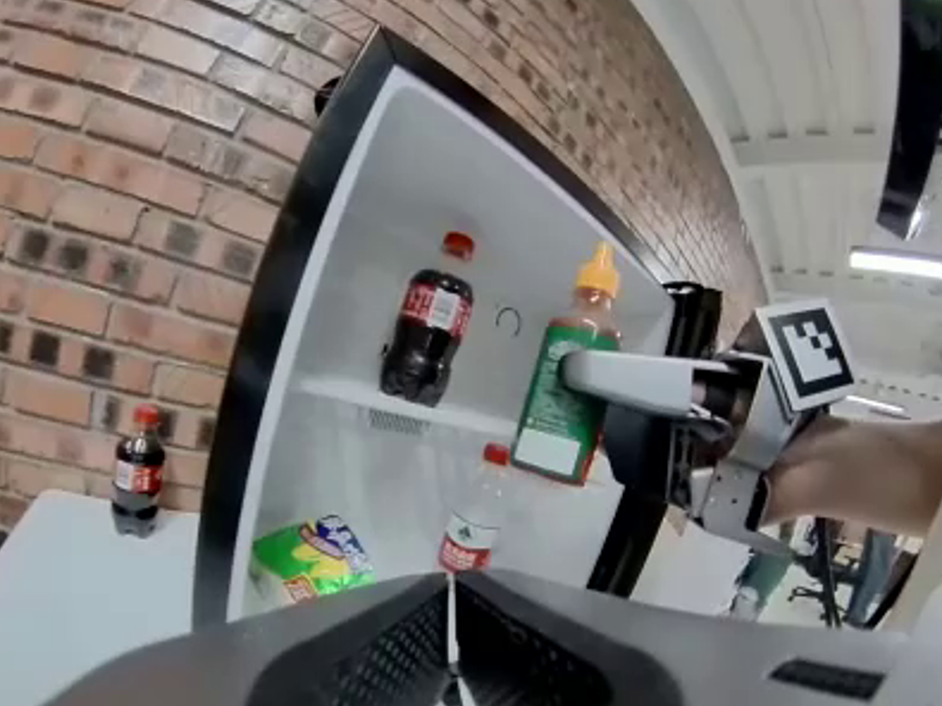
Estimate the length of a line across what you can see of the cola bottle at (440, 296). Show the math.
Actual size ≈ 16.3 cm
Edge pixels: (404, 400), (462, 233)
Apparent size = √((462 − 404)² + (400 − 233)²) = 177 px
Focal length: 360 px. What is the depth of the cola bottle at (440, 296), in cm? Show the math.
Distance from the camera = focal length × actual size ÷ apparent size = 360 × 16.3 ÷ 177 = 33.2 cm
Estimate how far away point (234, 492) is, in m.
0.181
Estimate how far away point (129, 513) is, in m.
0.333
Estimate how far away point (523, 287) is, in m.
0.442
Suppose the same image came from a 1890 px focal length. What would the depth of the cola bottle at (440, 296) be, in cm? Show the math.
Distance from the camera = focal length × actual size ÷ apparent size = 1890 × 16.3 ÷ 177 = 174.1 cm
